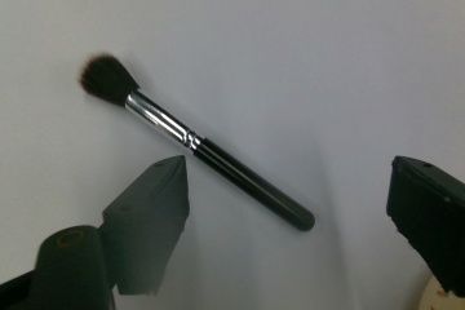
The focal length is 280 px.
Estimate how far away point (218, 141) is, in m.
0.160
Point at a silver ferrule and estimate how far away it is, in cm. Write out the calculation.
Location: (141, 106)
Edges: (128, 96), (197, 148)
Size in the image = √((197 − 128)² + (148 − 96)²) = 86 px
True size ≈ 4.7 cm
Distance = focal length × true size ÷ size in the image = 280 × 4.7 ÷ 86 = 15.3 cm
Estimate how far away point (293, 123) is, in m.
0.162
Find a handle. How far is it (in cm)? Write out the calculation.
Location: (209, 153)
Edges: (198, 145), (311, 226)
Size in the image = √((311 − 198)² + (226 − 145)²) = 139 px
True size ≈ 7.4 cm
Distance = focal length × true size ÷ size in the image = 280 × 7.4 ÷ 139 = 14.9 cm
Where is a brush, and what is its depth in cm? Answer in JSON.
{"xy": [106, 80], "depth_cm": 14.7}
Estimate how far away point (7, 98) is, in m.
0.161
